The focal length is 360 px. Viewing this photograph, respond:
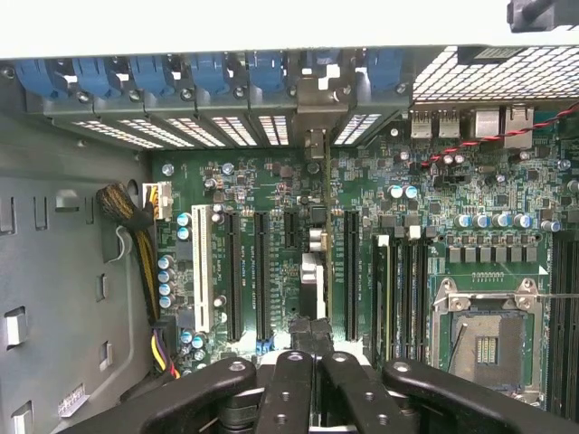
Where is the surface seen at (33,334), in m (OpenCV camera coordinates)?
(-0.104, 0.046, 0.143)

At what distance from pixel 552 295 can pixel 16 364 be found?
0.293 meters

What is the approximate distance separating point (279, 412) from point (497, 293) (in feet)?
0.720

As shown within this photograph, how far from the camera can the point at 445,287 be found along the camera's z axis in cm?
24.9

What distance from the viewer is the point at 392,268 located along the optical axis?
0.789ft

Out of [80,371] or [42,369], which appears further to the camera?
[80,371]

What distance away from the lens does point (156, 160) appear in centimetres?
24.8

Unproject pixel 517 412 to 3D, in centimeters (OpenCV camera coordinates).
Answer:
(5.2, 4.4, 8.0)

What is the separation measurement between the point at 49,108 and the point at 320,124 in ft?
0.367

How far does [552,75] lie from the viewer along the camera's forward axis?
16.5 centimetres

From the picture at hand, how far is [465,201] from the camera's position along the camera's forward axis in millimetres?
244

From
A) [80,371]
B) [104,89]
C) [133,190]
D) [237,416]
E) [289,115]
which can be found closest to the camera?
[237,416]

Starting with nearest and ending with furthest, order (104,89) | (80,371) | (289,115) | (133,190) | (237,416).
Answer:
1. (237,416)
2. (104,89)
3. (289,115)
4. (80,371)
5. (133,190)

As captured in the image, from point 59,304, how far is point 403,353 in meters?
0.212

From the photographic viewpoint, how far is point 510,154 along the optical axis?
24.0 centimetres

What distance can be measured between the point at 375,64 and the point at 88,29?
0.088 meters

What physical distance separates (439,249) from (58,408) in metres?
0.235

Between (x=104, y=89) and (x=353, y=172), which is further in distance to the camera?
(x=353, y=172)

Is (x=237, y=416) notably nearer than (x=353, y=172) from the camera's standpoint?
Yes

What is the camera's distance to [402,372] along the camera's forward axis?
9.9 centimetres

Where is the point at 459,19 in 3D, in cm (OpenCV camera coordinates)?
(4.5, -5.3, 9.2)

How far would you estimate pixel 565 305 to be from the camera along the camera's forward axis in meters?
0.243

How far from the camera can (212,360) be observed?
0.256 metres
